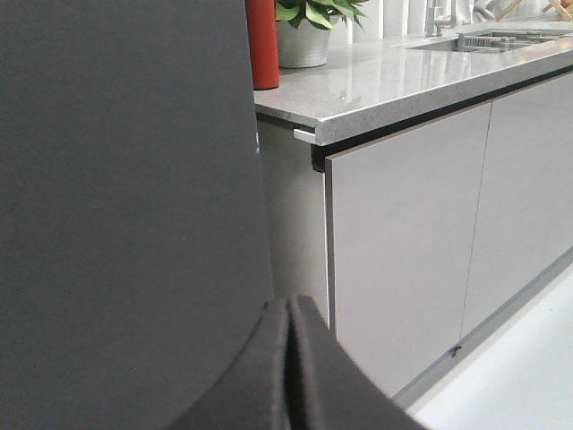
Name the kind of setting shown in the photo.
A kitchen-like area with a counter
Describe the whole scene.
A light grey countertop with pale cabinet fronts runs back towards a sink and tap at the upper right. A red cylindrical object and a plant in a pale pot stand at the near end of the counter. A large dark grey panel fills the left side, and a dark pointed shape, likely part of the gripper, rises from the bottom edge.
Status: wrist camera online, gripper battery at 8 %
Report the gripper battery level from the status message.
8 %
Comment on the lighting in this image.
The lighting is bright and even on the counter and floor, while the large panel on the left looks dark.
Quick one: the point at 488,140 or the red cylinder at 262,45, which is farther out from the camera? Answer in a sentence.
The point at 488,140 is more distant.
